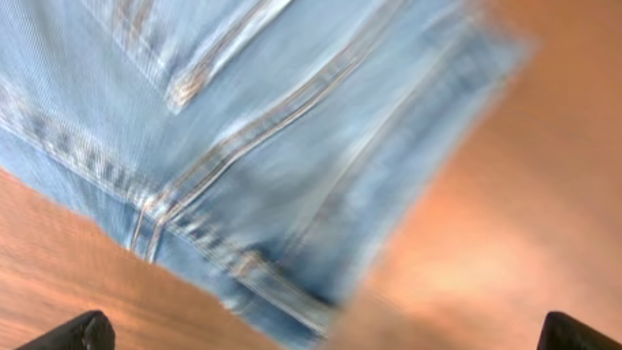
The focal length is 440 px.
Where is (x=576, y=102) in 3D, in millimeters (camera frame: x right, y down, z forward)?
(200, -54, 323)

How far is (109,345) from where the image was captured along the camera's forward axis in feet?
0.314

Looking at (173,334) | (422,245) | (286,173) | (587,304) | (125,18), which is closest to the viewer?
(125,18)

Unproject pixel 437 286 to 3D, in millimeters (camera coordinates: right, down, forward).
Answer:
(90, 80, 311)

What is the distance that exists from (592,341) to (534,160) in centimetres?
27.3

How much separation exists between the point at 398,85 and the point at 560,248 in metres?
0.231

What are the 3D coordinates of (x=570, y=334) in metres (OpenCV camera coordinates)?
(0.050, 0.030, 0.082)

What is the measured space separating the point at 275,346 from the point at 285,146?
0.142m

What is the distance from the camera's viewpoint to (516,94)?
0.303 meters

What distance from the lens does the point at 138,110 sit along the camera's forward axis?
0.177 meters

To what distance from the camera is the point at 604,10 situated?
12.41 inches

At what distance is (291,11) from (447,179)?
162mm

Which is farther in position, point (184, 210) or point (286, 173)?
point (286, 173)

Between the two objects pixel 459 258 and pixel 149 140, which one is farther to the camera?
pixel 459 258

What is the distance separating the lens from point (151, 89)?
178mm

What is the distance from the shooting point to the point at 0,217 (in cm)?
21.3

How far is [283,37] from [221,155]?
0.058m

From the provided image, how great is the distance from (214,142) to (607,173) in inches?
12.88

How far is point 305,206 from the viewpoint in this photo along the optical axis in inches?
8.08

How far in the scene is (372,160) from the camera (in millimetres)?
218

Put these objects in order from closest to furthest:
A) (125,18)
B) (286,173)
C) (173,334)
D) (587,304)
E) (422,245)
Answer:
(125,18), (286,173), (173,334), (422,245), (587,304)

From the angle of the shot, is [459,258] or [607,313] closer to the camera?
[459,258]

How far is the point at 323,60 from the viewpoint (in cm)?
20.1
